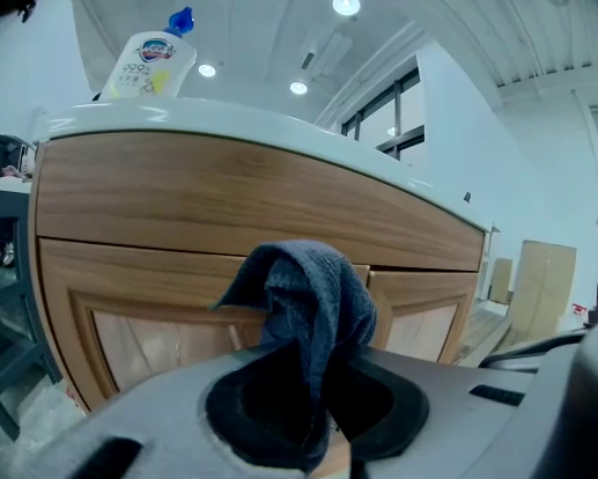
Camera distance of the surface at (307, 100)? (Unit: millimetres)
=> 4966 millimetres
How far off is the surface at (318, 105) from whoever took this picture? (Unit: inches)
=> 203 inches
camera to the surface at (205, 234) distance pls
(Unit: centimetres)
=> 10 centimetres
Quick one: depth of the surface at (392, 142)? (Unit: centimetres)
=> 332 centimetres
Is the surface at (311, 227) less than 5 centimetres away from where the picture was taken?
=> no
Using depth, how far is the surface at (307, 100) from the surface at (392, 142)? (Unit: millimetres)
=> 3444 millimetres
